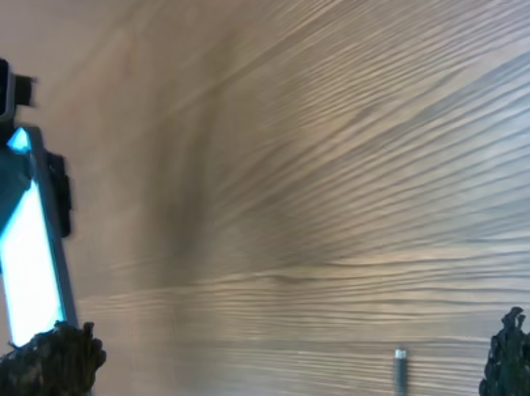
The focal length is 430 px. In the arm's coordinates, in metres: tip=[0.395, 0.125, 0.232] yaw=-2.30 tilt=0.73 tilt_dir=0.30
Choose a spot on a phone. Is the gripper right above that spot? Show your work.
Phone: pixel (29, 242)
Where the gripper would land: (514, 223)
Error right in the image ≈ -0.199 m
Error up in the image ≈ -0.004 m
Image right, in the arm's axes = (cos(yaw), sin(yaw)) = (cos(-2.30), sin(-2.30)) = (-0.666, -0.746)
Image up, in the arm's axes = (-sin(yaw), cos(yaw)) = (0.746, -0.666)
Move = error right × image right + error up × image up = -0.199 × (-0.666, -0.746) + (-0.004) × (0.746, -0.666) = (0.130, 0.151) m
Target = tip + move = (0.395, 0.125) + (0.130, 0.151) = (0.525, 0.276) m
Length of the move = √(0.130² + 0.151²) = 0.199 m
Lined up (within 0.02 m)? 0.199 ≥ 0.02, so no
